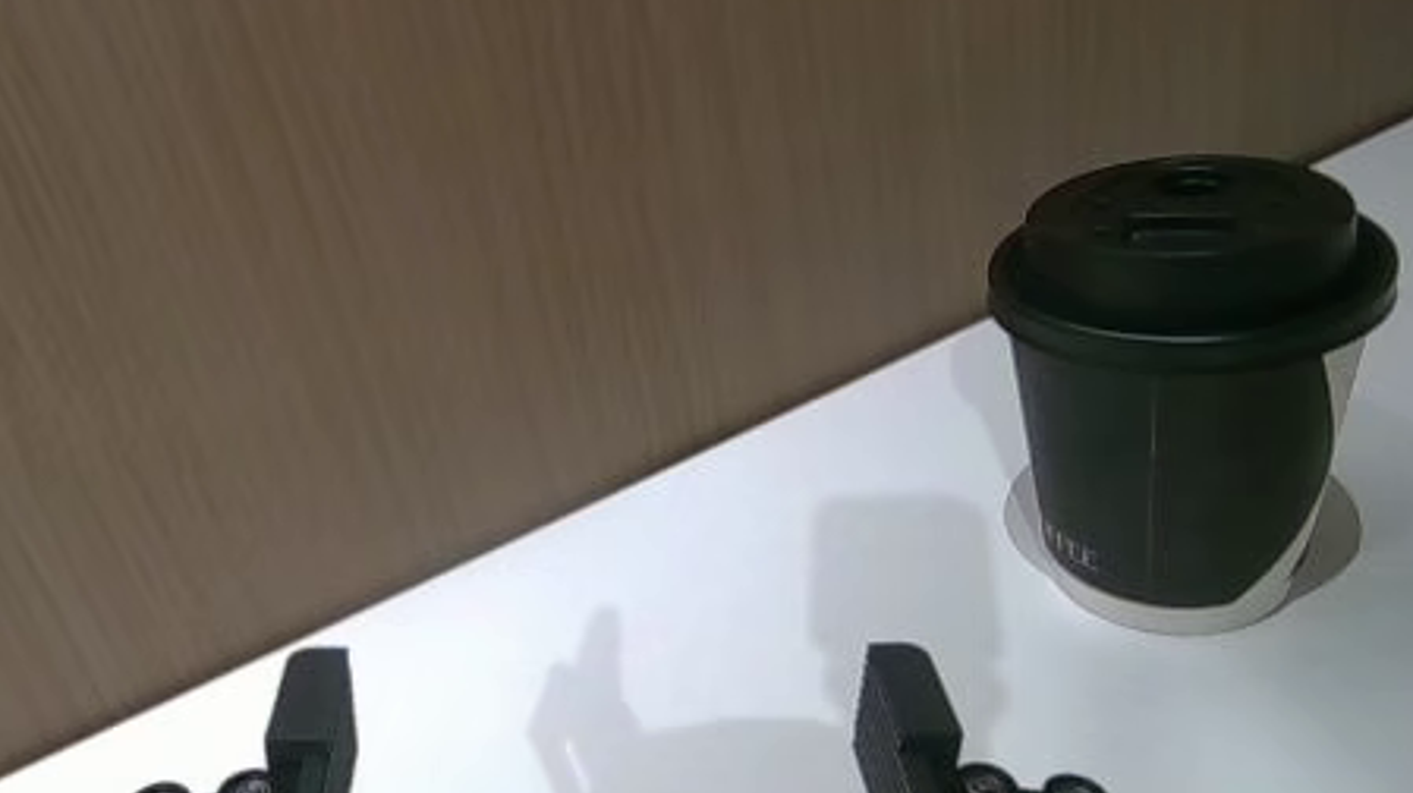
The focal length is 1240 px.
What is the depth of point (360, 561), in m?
0.408
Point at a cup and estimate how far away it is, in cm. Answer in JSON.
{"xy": [1184, 300], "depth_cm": 27.2}
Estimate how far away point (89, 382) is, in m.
0.346
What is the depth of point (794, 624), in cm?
35.7
